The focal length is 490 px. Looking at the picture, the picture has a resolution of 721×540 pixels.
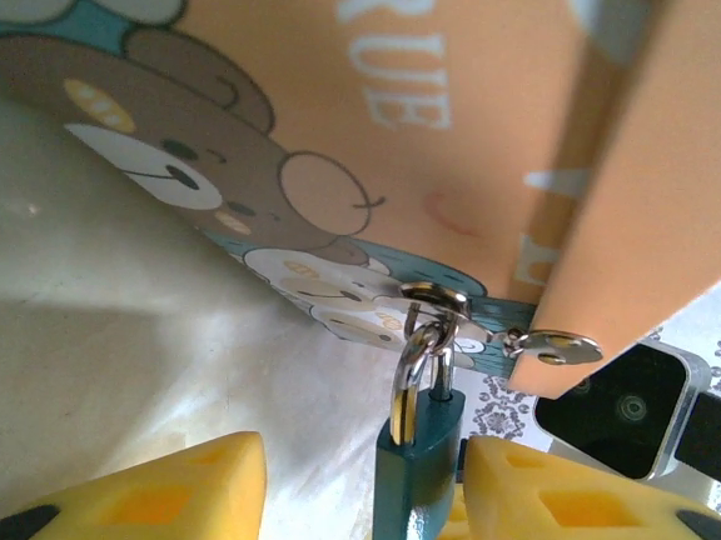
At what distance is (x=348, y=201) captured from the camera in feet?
0.200

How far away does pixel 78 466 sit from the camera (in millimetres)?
82

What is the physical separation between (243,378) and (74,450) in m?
0.050

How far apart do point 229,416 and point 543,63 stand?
0.375 feet

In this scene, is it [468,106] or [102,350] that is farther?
[102,350]

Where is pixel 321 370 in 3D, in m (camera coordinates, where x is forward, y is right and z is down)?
(0.180, -0.014, 0.037)

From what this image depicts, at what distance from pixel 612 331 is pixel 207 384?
0.085 m

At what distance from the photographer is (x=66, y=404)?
77 millimetres

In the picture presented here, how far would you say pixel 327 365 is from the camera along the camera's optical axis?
18.5 centimetres

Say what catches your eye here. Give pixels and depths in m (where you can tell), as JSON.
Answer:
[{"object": "pale worktop", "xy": [120, 325], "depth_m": 0.084}, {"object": "metal hasp", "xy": [551, 343]}, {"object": "orange picture box", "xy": [381, 125], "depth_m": 0.046}, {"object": "thin silvery shackle", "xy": [411, 374], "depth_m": 0.085}]

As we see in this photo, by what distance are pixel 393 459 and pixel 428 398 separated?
1.6 cm

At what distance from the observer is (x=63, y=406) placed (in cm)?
7.6

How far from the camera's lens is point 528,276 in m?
0.067

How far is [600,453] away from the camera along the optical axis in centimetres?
15.8

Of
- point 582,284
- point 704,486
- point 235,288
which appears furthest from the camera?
point 704,486

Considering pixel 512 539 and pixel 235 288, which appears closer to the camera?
pixel 512 539

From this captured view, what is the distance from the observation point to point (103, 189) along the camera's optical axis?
74 mm

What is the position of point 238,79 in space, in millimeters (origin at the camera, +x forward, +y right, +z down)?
(44, -11, -17)
